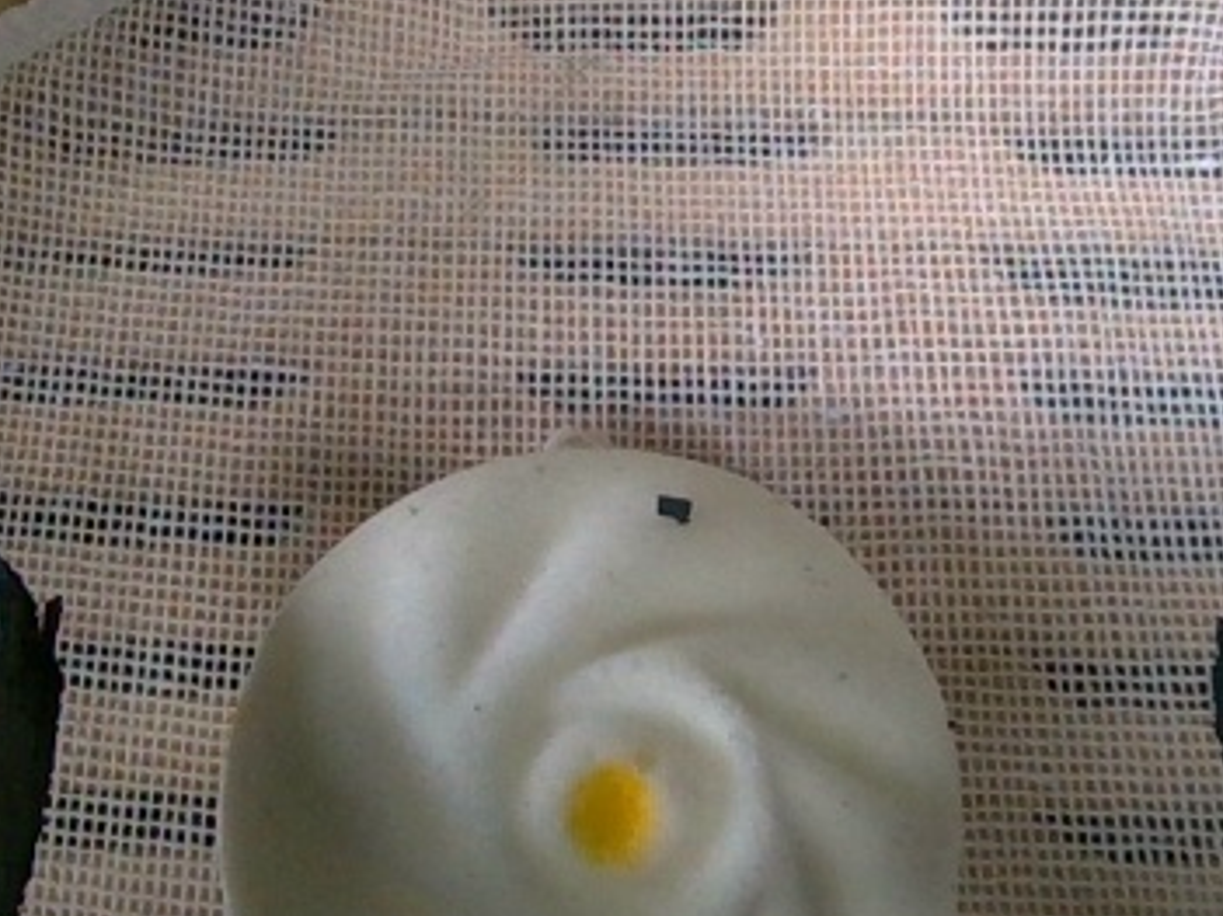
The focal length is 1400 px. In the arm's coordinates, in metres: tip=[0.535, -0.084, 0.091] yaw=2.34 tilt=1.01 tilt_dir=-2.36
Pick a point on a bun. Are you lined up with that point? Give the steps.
Bun: at (590, 851)
Spot straight below the gripper: (621, 662)
Offset right in the image ≈ -0.003 m
Offset up in the image ≈ -0.014 m
Image right, in the arm's axes = (cos(yaw), sin(yaw)) = (cos(2.34), sin(2.34)) = (-0.696, 0.718)
Image up, in the arm's axes = (-sin(yaw), cos(yaw)) = (-0.718, -0.696)
Move = offset right × image right + offset up × image up = -0.003 × (-0.696, 0.718) + (-0.014) × (-0.718, -0.696) = (0.012, 0.008) m
Target = tip + move = (0.535, -0.084) + (0.012, 0.008) = (0.547, -0.076) m
Length of the move = √(0.012² + 0.008²) = 0.014 m
Lined up (within 0.02 m)? 0.014 < 0.02, so yes
